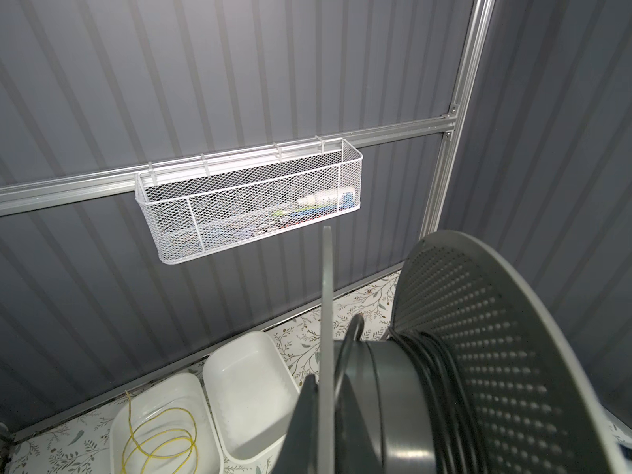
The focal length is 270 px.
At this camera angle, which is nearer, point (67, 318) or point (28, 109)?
point (28, 109)

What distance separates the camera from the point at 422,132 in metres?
0.696

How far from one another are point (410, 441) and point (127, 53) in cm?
53.5

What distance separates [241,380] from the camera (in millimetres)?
643

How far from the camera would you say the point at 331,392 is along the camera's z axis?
7.1 cm

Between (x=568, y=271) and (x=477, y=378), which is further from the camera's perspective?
(x=568, y=271)

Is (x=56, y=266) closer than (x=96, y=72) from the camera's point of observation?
No

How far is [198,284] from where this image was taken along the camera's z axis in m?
0.636

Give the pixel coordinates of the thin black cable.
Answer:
[439, 394]

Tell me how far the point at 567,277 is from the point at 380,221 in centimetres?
46.5

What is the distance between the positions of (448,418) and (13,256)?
64.7 centimetres

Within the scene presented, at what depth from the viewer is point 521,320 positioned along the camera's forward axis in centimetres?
8.3

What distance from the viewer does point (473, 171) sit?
2.442ft

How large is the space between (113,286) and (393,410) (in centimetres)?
62.0

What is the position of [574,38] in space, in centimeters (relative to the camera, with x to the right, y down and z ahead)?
(49.2, -35.2, 48.8)

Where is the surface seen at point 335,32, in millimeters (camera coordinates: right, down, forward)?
(39, -363, 503)

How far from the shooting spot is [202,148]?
49.9 centimetres

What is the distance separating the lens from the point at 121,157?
1.487ft
